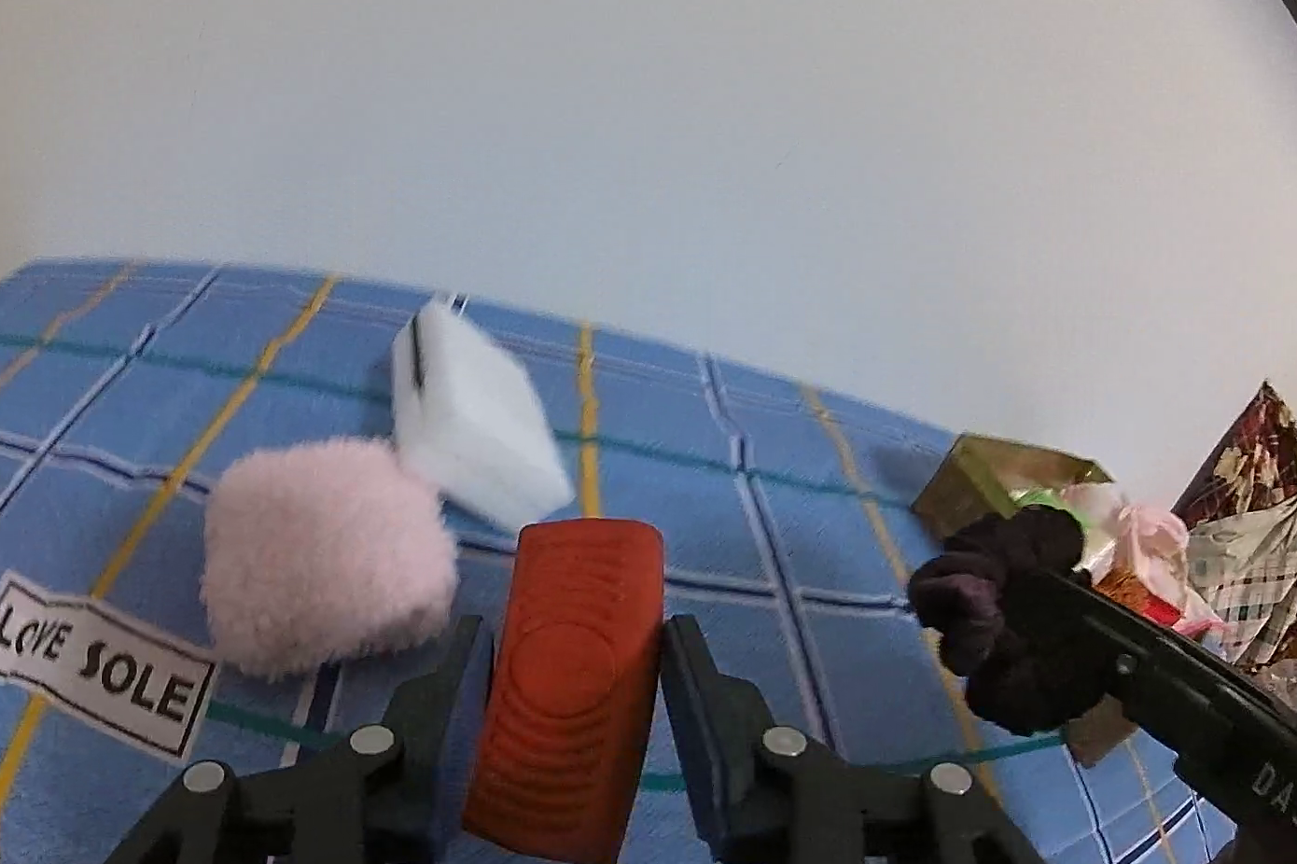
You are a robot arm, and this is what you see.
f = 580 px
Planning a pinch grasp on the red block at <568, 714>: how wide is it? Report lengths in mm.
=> It measures about 31 millimetres.
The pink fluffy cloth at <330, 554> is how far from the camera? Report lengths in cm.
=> Around 14 centimetres.
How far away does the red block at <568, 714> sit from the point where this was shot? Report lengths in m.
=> The red block at <568, 714> sits about 0.10 metres away.
